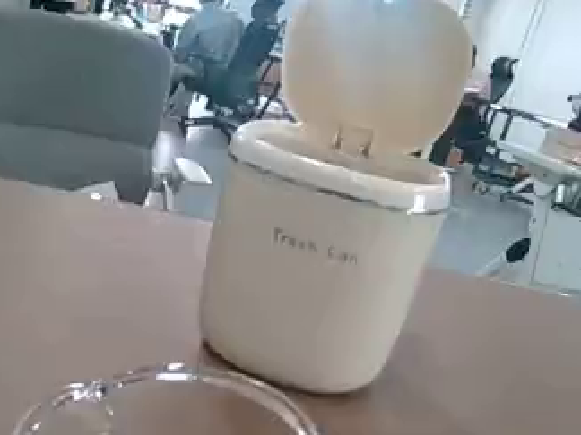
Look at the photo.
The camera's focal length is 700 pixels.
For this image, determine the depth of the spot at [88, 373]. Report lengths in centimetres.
36.7
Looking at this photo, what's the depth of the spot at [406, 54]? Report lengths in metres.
0.437
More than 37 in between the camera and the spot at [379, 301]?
Nope
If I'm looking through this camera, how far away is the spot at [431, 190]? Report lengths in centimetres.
38.2
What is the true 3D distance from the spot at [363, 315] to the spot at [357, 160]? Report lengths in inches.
5.0
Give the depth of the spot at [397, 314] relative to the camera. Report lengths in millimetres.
409
